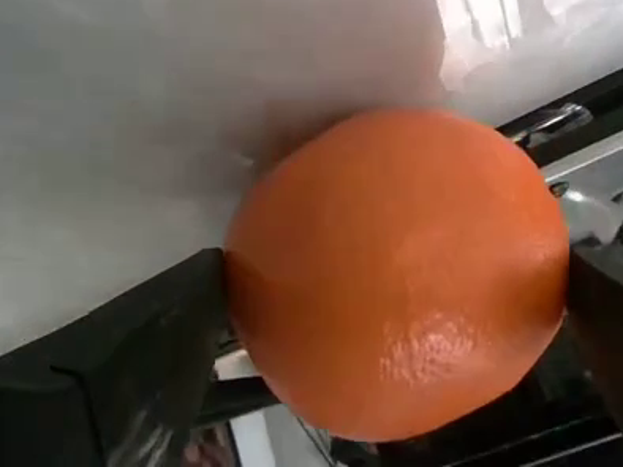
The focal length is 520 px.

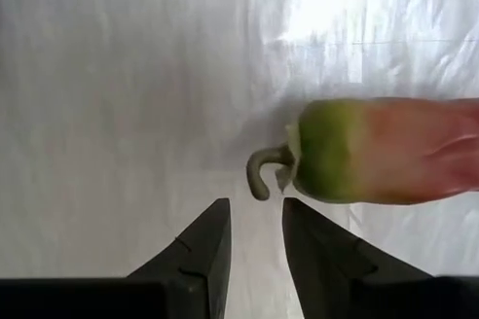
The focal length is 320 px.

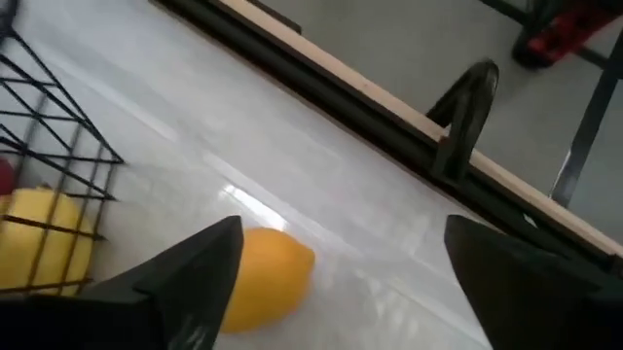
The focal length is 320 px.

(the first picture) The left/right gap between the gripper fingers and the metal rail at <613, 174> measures 3.1 in right.
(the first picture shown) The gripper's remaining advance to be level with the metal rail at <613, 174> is 2.6 in.
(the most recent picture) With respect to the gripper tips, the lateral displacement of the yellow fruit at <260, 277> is 1.5 in left.
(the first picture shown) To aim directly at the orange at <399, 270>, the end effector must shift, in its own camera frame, up.
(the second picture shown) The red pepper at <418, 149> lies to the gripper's right.
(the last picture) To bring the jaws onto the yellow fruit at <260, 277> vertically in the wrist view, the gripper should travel 2.1 in down.
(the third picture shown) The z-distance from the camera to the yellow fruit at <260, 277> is 6.6 in.
